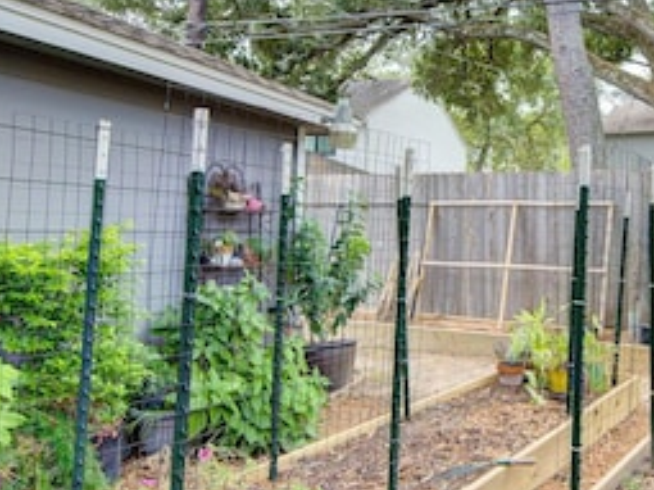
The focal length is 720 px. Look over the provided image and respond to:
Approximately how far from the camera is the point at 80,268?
384cm

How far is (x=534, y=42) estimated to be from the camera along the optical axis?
1081 cm

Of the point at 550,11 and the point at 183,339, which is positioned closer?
the point at 183,339

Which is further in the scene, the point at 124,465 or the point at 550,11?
the point at 550,11

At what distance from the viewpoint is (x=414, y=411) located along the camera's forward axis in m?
4.66

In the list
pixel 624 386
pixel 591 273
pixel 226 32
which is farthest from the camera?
pixel 226 32

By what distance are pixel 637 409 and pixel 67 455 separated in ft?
11.8

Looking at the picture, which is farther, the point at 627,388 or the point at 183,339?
the point at 627,388

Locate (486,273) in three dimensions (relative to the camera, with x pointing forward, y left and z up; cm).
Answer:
(809, -187, -33)

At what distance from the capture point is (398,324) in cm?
303

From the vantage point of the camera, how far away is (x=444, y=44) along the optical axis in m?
12.7

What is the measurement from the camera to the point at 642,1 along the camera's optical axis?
10230mm

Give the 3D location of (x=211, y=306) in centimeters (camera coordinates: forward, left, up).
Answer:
(406, 55, -32)

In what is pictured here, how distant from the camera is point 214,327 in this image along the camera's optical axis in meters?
4.08

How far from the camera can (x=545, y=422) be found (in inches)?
171

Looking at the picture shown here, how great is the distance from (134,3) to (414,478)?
1054 cm

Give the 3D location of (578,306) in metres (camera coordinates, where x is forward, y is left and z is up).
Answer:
(2.95, -1.09, -0.27)

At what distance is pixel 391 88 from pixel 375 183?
12273 millimetres

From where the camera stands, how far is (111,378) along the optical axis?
12.4 feet

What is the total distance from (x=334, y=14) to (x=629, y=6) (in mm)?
4479

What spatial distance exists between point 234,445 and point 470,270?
4772 mm

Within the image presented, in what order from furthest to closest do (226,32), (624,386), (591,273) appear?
1. (226,32)
2. (591,273)
3. (624,386)

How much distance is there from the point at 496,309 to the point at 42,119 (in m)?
5.22
